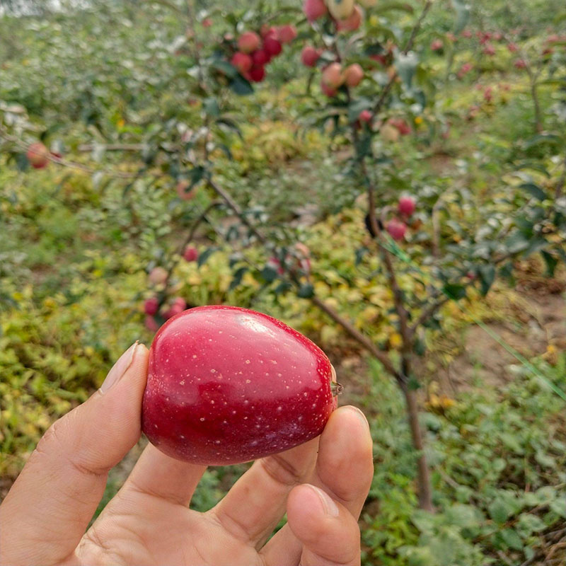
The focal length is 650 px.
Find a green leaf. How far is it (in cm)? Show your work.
Position in the image: (407, 67)
Endpoints: (407, 87), (409, 52)
Size in the image = sqrt((409 - 407)^2 + (87 - 52)^2) = 35 px
True size ≈ 7.8 cm
Depth = focal length * true size / size in the image = 650 * 7.8 / 35 = 144.9 cm
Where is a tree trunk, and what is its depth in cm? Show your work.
Position in the image: (418, 447)
Endpoints: (405, 383), (428, 509)
Size in the image = sqrt((428 - 405)^2 + (509 - 383)^2) = 128 px
True size ≈ 39.0 cm
Depth = focal length * true size / size in the image = 650 * 39.0 / 128 = 198.0 cm
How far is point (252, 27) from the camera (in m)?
1.921
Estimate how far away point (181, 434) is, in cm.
107.2
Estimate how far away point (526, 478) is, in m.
2.091
